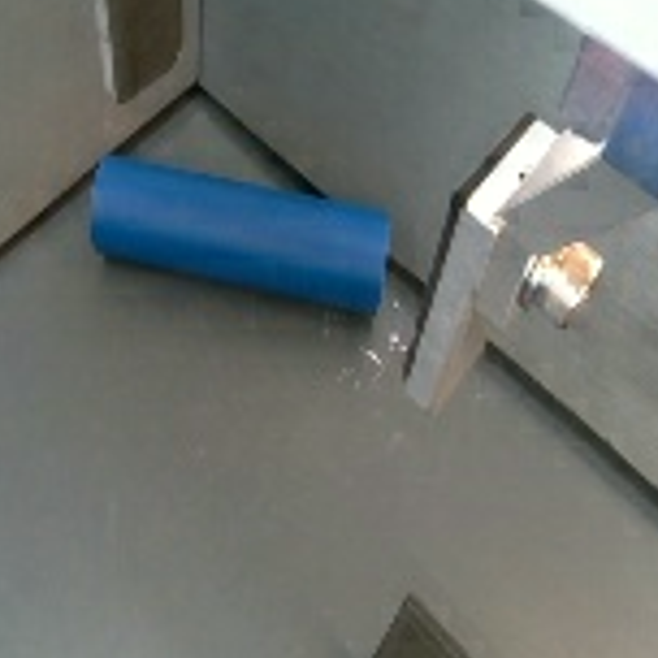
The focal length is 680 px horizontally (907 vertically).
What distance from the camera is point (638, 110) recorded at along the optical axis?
0.092 m

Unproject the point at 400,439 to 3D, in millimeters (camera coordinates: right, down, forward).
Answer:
(33, 39, 330)

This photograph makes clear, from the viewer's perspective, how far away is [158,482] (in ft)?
0.995

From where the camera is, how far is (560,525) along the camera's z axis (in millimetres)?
319

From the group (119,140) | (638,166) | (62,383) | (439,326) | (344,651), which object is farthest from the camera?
(119,140)

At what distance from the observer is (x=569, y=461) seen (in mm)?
335

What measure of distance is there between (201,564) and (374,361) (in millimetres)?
117

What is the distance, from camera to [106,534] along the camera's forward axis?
289 mm

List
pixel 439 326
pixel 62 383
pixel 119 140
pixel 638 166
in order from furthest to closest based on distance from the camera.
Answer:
1. pixel 119 140
2. pixel 62 383
3. pixel 439 326
4. pixel 638 166

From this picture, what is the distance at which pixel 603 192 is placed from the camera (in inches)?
3.94

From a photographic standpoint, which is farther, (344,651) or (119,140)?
(119,140)

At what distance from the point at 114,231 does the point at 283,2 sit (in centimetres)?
14.8

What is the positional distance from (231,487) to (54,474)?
0.270ft

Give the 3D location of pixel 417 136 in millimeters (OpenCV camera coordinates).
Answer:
(45, -76, 366)

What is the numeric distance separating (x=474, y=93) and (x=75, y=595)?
26.2cm

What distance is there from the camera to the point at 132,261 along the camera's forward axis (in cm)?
34.6

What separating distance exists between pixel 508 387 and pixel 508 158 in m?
0.241

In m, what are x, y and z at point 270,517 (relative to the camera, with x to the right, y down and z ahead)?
(-0.027, 0.063, 0.303)

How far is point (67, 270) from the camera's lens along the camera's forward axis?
1.156 feet

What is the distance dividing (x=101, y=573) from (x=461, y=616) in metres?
0.153

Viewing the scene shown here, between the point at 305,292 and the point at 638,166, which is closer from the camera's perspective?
the point at 638,166

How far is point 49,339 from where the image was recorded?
331 millimetres

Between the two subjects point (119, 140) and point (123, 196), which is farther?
point (119, 140)
